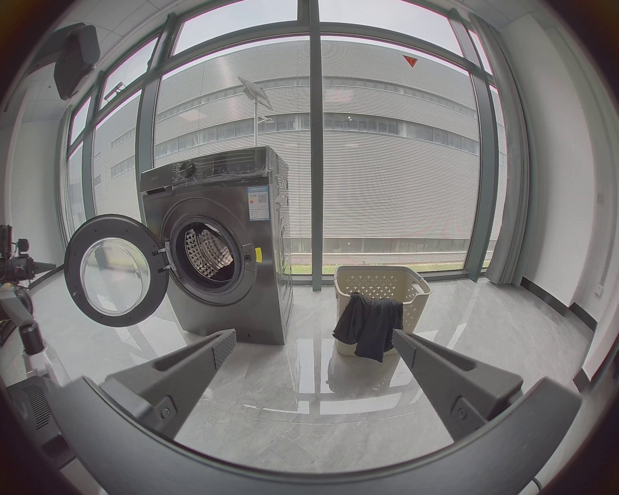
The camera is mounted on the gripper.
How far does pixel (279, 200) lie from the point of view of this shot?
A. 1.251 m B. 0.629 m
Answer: B.
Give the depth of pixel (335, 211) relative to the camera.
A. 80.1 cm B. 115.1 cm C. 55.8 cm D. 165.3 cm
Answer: B.
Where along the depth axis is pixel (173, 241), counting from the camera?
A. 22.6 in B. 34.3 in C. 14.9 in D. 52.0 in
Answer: A.
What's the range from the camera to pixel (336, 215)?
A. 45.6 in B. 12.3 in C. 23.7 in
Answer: A.
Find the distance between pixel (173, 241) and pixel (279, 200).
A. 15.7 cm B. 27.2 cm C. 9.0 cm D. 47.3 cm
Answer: D.
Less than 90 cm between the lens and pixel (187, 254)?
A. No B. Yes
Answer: B.
